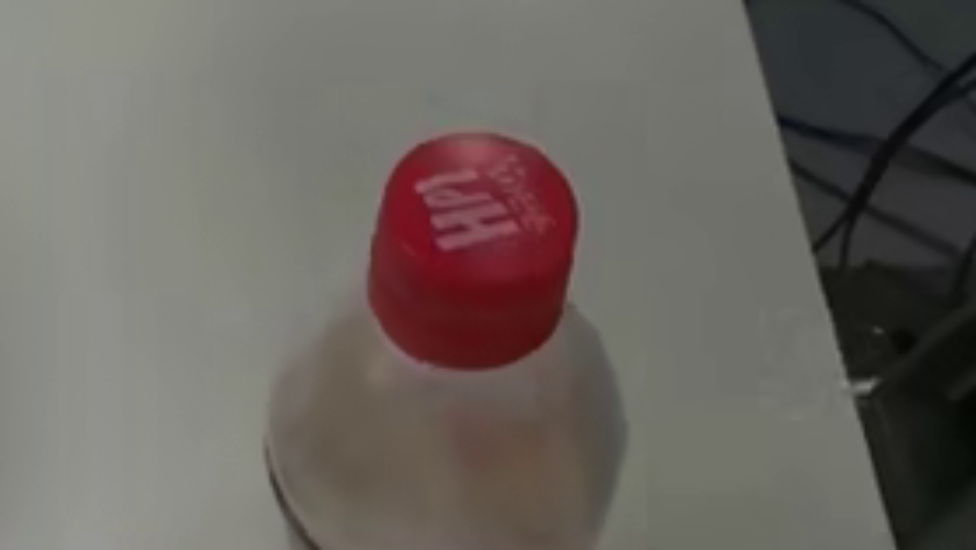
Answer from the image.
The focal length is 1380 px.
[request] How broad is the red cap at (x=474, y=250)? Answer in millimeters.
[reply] Looks like 29 mm.
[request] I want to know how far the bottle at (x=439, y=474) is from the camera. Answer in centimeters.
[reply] I'd estimate 23 cm.
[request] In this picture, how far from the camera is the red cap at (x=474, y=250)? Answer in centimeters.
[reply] The depth is 20 cm.
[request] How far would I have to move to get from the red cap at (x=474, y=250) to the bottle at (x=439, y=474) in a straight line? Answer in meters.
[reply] ~0.05 m
